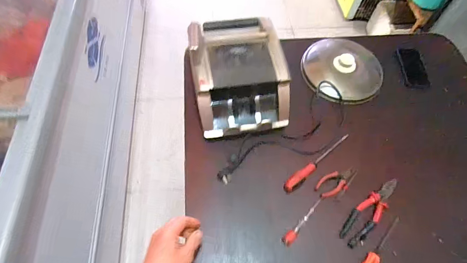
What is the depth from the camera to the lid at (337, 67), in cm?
90.5
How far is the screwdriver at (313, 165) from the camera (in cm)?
75.5
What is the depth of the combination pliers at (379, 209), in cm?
69.4
